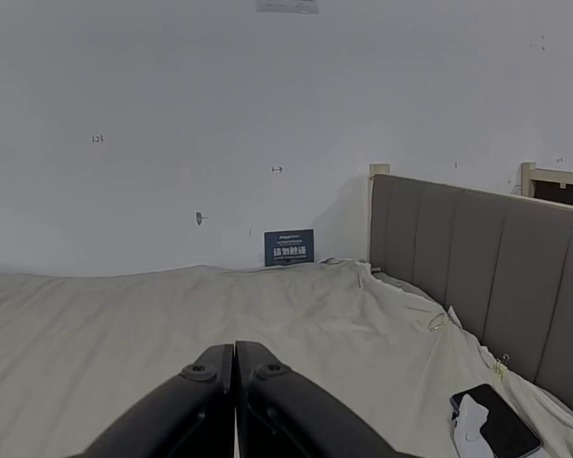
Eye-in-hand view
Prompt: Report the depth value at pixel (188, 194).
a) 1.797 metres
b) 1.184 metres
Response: b) 1.184 metres

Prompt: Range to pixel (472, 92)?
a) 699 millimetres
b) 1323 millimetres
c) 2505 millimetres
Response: b) 1323 millimetres

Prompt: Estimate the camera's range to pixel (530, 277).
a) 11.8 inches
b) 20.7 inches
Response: b) 20.7 inches

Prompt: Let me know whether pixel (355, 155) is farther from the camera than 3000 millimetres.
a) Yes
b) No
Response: b) No

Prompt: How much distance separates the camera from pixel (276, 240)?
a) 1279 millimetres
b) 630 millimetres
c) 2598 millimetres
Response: a) 1279 millimetres

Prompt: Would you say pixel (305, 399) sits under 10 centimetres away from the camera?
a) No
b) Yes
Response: b) Yes

